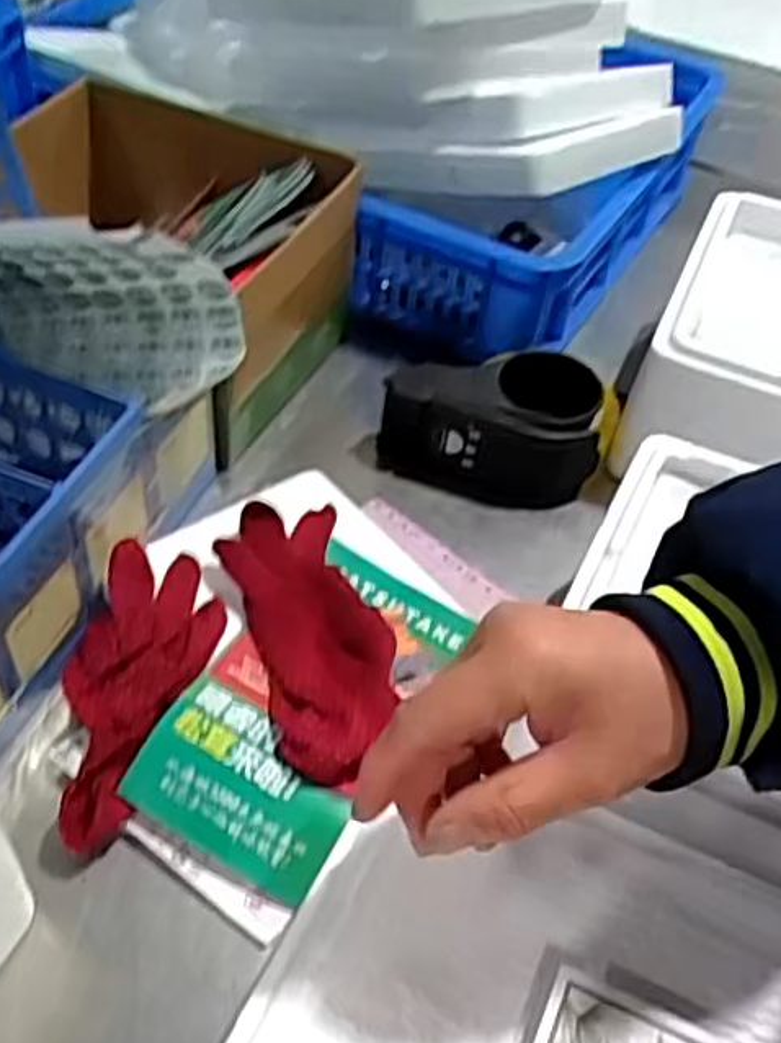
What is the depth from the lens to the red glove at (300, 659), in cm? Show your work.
Opposite edges: (256, 501), (348, 790)
Actual span across the line of sight ≈ 17.9 cm
Apparent span = √((348 − 256)² + (790 − 501)²) = 303 px
Focal length ≈ 980 px
Distance = focal length × actual span ÷ apparent span = 980 × 17.9 ÷ 303 = 57.9 cm
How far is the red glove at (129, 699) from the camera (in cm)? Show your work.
Opposite edges: (187, 555), (65, 851)
Actual span across the line of sight ≈ 18.6 cm
Apparent span = √((187 − 65)² + (851 − 555)²) = 320 px
Distance = focal length × actual span ÷ apparent span = 980 × 18.6 ÷ 320 = 57.0 cm
